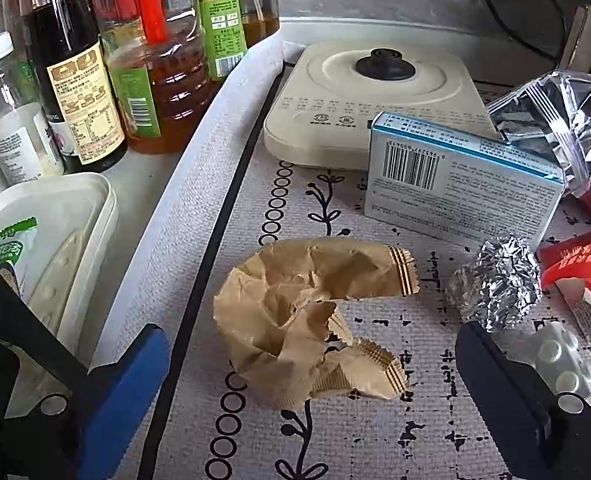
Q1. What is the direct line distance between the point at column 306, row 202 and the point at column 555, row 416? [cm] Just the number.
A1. 19.7

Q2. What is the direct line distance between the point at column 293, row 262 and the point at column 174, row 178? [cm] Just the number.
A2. 8.8

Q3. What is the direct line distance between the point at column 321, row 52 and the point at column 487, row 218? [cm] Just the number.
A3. 26.3

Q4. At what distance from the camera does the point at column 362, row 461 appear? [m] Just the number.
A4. 0.135

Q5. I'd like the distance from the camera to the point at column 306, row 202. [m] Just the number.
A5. 0.243

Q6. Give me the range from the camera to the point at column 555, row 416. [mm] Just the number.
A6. 63

